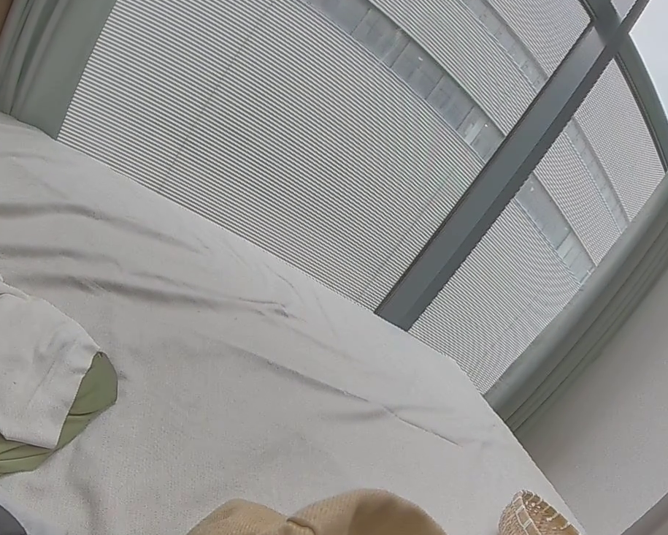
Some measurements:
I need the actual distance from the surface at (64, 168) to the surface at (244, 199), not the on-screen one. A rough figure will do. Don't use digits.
five hundred eighty-six millimetres
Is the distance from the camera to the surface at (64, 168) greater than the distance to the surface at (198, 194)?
no
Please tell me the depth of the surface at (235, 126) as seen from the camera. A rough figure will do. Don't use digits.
one thousand one hundred forty-three millimetres
